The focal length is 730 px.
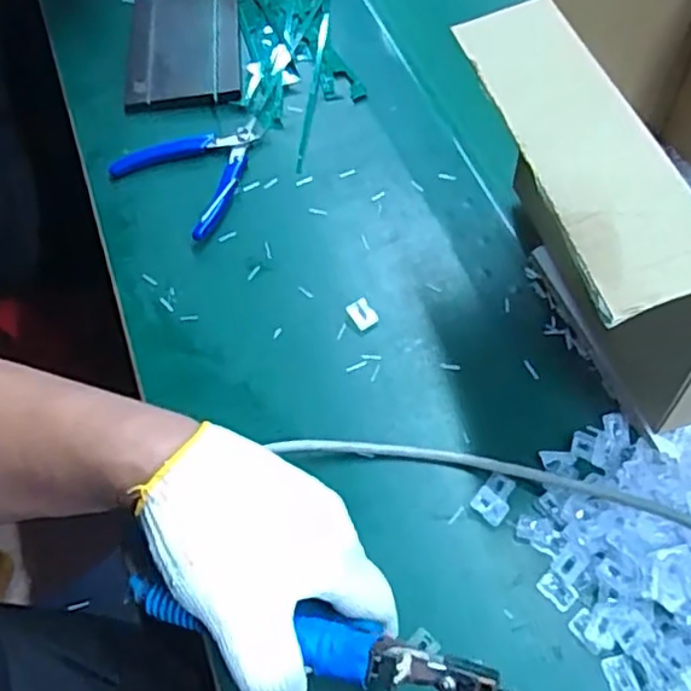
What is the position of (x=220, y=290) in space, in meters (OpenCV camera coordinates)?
(-0.091, -0.041, 0.537)

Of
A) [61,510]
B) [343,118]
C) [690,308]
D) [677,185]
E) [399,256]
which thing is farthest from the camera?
[343,118]

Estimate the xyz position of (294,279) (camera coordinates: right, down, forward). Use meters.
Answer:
(-0.038, -0.049, 0.543)

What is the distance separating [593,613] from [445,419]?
0.144 meters

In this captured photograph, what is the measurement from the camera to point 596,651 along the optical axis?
0.415m

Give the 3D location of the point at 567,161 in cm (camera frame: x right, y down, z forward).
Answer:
(11.2, -9.3, 36.4)

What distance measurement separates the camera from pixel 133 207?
0.575 meters

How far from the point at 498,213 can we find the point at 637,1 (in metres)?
0.176

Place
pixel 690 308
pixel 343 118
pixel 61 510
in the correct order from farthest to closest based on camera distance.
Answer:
1. pixel 343 118
2. pixel 690 308
3. pixel 61 510

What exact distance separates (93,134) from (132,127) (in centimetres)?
3.3

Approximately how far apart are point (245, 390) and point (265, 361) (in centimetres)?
2.6

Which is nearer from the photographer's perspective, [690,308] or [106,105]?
[690,308]

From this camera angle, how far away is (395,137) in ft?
1.955

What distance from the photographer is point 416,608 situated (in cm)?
43.2

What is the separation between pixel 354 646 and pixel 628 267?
211 millimetres

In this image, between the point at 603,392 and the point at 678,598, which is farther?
the point at 603,392

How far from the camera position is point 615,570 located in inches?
16.64

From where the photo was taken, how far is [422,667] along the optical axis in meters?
0.337

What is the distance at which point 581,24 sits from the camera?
45.8 centimetres

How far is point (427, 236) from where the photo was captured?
1.817 feet

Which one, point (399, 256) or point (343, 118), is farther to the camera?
point (343, 118)

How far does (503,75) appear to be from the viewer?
406 millimetres

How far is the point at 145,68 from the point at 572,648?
0.544 metres
